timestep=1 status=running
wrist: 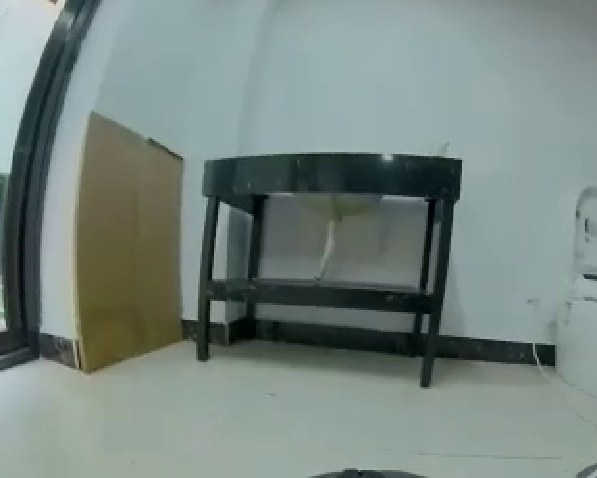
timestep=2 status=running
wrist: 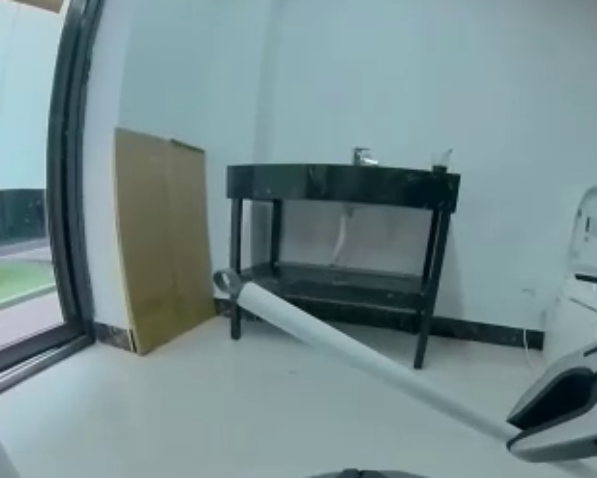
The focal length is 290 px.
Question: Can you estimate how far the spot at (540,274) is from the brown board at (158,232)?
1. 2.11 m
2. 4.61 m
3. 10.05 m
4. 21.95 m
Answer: 1.

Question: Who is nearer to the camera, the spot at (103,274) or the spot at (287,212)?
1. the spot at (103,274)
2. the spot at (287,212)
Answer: 1.

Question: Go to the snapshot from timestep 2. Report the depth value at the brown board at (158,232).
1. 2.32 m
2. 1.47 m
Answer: 2.

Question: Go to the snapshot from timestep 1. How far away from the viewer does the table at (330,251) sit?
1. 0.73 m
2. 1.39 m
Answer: 2.

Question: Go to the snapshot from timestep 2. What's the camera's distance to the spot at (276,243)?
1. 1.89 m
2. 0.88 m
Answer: 1.

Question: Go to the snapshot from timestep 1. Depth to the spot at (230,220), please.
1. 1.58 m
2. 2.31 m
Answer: 1.

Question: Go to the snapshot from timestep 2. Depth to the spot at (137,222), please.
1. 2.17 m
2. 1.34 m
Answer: 2.

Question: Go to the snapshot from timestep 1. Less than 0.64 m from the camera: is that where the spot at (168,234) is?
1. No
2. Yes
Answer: 1.

